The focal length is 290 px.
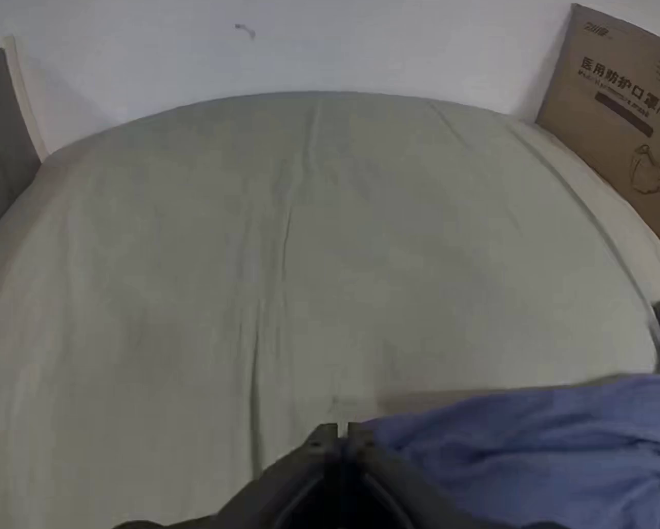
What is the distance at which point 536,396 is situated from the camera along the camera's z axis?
16.7 cm

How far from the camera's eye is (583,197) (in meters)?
0.41

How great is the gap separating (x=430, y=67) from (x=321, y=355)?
784mm

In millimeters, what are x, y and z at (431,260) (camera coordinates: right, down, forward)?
(91, -5, 254)

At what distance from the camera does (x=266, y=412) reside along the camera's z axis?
0.520 feet

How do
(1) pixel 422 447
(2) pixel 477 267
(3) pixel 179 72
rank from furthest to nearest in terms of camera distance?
(3) pixel 179 72, (2) pixel 477 267, (1) pixel 422 447

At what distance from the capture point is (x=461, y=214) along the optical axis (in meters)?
0.31

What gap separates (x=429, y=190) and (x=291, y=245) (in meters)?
0.19

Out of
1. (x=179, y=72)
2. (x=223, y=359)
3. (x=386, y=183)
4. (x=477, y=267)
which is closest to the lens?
(x=223, y=359)

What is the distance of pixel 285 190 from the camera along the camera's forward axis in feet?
1.03

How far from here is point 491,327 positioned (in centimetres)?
20.9

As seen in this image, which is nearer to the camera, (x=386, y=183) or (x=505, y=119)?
(x=386, y=183)

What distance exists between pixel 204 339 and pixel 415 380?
0.15 metres

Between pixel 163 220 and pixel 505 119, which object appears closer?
pixel 163 220

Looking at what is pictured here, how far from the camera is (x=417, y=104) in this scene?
605 millimetres

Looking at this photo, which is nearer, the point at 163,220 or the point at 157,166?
the point at 163,220

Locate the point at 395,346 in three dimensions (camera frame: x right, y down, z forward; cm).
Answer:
(4.6, 5.7, 19.4)

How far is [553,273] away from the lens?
260mm

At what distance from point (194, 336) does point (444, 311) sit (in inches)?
7.48

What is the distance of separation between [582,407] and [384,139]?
0.43 meters

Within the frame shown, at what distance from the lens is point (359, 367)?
182 millimetres

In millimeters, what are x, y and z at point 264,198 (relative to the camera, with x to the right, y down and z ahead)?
(-69, -70, 300)

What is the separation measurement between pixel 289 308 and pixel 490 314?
6.48 inches
